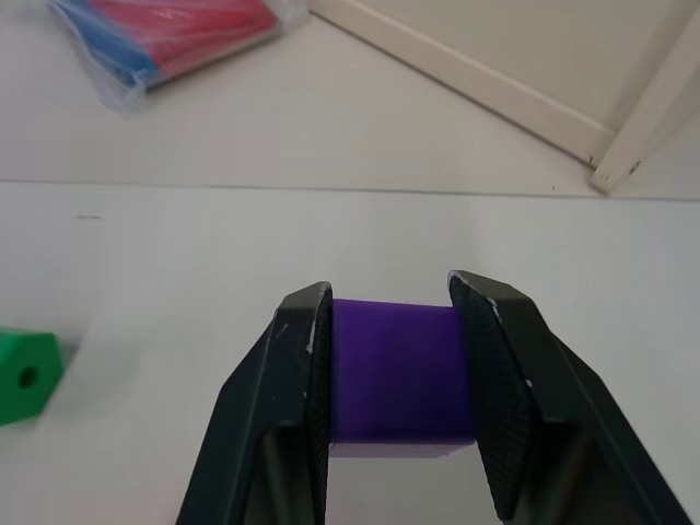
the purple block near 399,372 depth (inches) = 3.3
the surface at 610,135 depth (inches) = 8.5
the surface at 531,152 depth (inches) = 9.6
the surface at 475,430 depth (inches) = 3.1
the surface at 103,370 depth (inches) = 6.3
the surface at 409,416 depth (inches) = 3.2
